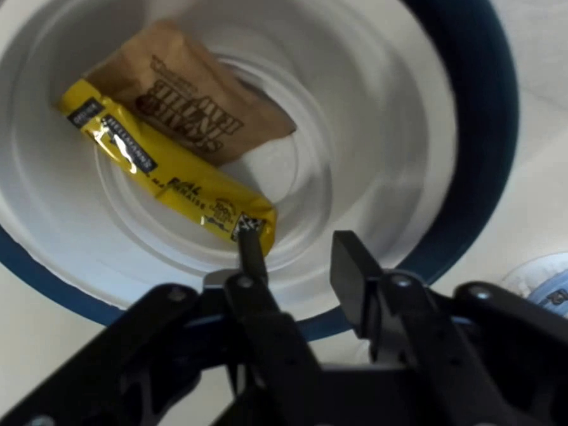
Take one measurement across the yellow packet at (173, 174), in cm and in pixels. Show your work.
Physical size ≈ 9.5 cm
Edges: (60, 101), (274, 239)
Apparent size = sqrt((274 - 60)^2 + (239 - 101)^2) = 255 px
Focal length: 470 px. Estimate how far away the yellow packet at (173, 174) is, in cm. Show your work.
Distance = focal length * physical size / apparent size = 470 * 9.5 / 255 = 17.5 cm
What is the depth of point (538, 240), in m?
0.24
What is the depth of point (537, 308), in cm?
11.3
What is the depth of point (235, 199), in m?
0.18
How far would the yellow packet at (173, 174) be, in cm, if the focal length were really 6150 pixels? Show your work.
Distance = focal length * physical size / apparent size = 6150 * 9.5 / 255 = 229.1 cm
